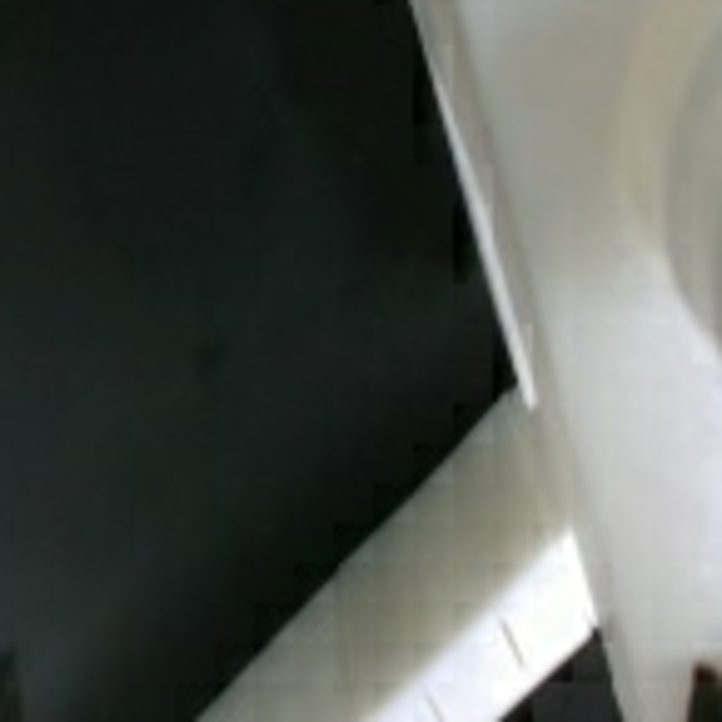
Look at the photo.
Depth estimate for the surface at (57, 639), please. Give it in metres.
0.199 m.
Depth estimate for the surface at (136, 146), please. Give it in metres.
0.159 m.
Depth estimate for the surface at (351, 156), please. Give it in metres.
0.169 m.
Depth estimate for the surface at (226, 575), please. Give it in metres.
0.202 m.
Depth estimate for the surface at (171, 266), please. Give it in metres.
0.170 m.
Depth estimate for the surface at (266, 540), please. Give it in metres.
0.201 m.
